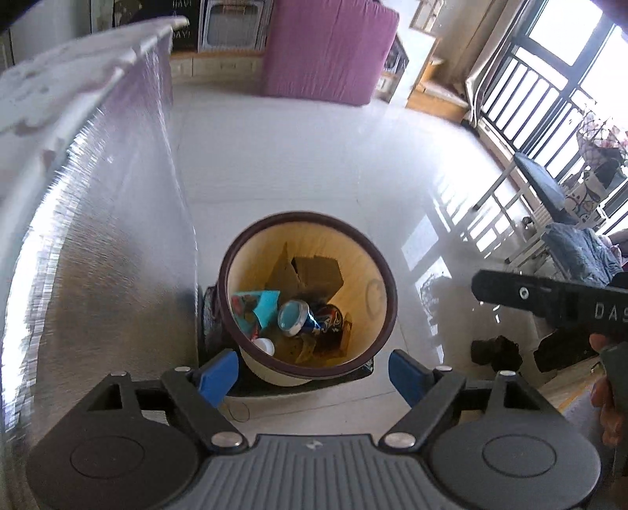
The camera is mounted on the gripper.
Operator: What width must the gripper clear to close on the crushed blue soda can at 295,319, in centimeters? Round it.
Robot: 5 cm
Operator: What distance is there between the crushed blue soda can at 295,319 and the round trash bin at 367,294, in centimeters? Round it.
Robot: 12 cm
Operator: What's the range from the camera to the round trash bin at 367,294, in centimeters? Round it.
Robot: 46 cm
